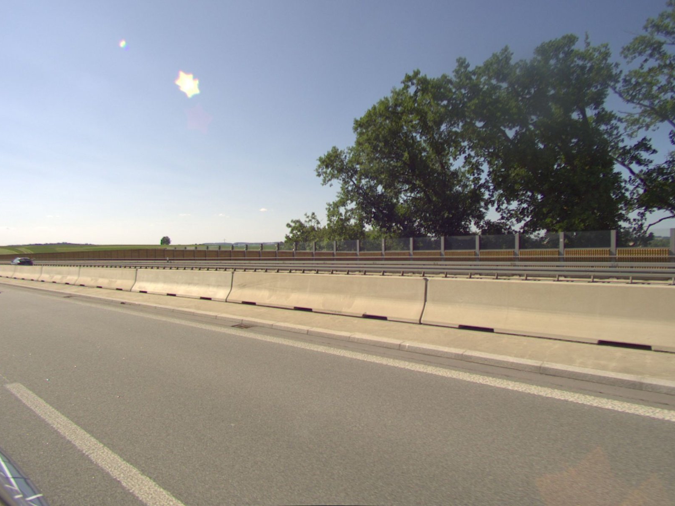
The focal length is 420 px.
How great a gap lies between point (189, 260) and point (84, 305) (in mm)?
28065

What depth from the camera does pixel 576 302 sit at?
605 cm

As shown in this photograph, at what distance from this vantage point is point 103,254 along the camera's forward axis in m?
54.8

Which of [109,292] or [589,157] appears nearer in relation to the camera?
[109,292]

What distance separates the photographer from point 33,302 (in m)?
14.6

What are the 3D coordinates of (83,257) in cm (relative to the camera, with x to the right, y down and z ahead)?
(-3622, 68, 5968)

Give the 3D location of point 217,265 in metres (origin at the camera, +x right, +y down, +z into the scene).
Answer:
(-10.22, 0.99, 35.61)

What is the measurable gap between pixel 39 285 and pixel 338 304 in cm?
1957

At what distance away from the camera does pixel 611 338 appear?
5625 mm

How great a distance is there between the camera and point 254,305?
10999 mm

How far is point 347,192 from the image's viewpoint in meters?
34.1

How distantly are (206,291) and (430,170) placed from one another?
2250 cm

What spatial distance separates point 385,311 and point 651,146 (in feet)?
98.6

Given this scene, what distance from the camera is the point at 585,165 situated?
1066 inches

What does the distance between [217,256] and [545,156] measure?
2694 cm

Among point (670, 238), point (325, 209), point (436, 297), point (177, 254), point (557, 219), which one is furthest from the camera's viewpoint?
point (177, 254)

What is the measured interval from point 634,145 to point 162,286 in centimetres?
3142

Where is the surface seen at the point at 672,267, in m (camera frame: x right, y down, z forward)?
(12.62, 0.52, 16.00)

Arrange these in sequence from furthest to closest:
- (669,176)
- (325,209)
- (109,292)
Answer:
(325,209) → (669,176) → (109,292)

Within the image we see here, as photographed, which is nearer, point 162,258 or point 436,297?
point 436,297

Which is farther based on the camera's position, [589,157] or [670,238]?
[589,157]

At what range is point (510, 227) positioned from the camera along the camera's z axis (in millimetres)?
30768

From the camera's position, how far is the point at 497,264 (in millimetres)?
20246
